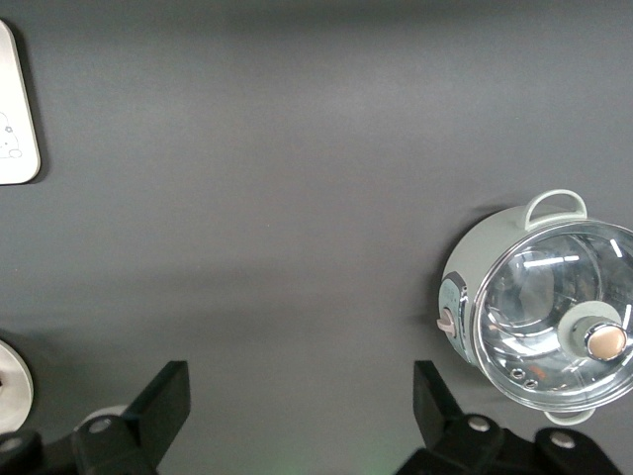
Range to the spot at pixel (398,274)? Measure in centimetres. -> 57.4 centimetres
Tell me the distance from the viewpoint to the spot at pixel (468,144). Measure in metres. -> 0.534 metres
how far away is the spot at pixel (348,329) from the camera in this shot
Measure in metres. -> 0.594 metres
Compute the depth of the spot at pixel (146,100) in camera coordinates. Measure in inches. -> 20.6 inches
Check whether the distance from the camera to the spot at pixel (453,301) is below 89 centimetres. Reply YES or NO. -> YES
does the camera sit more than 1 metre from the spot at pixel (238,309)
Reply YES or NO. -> NO
